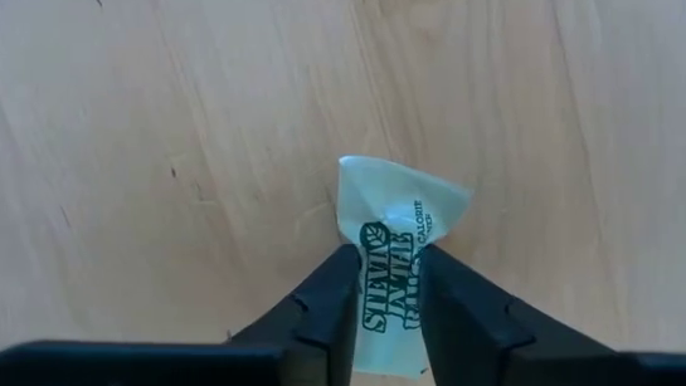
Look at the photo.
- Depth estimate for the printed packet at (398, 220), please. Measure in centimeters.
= 9.3
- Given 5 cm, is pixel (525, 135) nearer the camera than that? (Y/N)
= N
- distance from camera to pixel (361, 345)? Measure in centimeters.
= 9.9
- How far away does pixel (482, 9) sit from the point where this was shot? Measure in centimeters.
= 8.6
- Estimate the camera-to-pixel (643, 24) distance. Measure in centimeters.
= 8.7
